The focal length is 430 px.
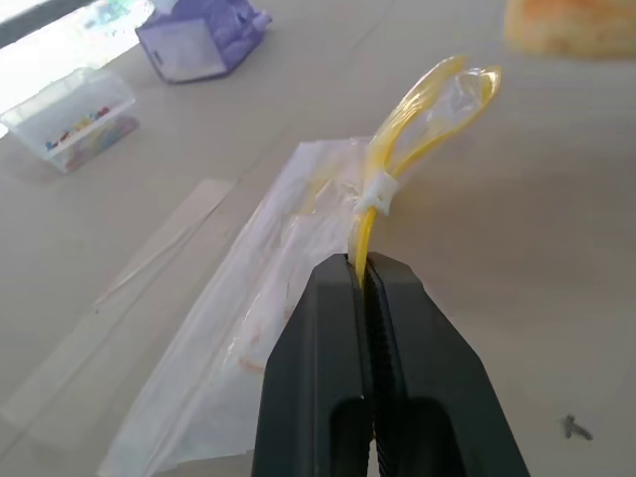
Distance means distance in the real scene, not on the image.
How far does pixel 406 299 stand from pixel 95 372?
188mm

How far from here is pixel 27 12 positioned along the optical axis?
0.67m

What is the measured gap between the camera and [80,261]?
0.27 meters

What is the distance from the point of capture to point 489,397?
0.199ft

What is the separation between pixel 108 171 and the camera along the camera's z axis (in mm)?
356

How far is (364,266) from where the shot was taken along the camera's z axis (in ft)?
0.28

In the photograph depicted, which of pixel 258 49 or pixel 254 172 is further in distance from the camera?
pixel 258 49

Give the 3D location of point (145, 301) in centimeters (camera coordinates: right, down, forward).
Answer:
(-9.3, 3.4, 22.9)

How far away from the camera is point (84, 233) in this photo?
296mm

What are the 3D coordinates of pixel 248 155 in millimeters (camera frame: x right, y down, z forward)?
(-50, -59, 307)

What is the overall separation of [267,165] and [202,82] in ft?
0.67

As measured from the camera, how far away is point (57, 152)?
36.9 centimetres

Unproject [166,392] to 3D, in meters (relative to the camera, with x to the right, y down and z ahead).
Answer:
(-0.065, 0.067, 0.184)

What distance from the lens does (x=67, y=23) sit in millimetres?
724

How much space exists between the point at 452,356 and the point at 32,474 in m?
0.20

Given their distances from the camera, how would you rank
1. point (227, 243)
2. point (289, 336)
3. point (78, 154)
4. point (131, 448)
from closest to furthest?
point (289, 336)
point (131, 448)
point (227, 243)
point (78, 154)

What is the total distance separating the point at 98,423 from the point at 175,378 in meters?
0.04

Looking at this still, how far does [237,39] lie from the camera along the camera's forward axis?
0.43 meters

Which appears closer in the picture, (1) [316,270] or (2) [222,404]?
(1) [316,270]

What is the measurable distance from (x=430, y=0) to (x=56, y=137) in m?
0.38

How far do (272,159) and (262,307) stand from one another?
127 millimetres

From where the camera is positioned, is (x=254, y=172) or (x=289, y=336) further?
(x=254, y=172)

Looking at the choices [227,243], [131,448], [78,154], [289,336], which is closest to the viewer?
[289,336]
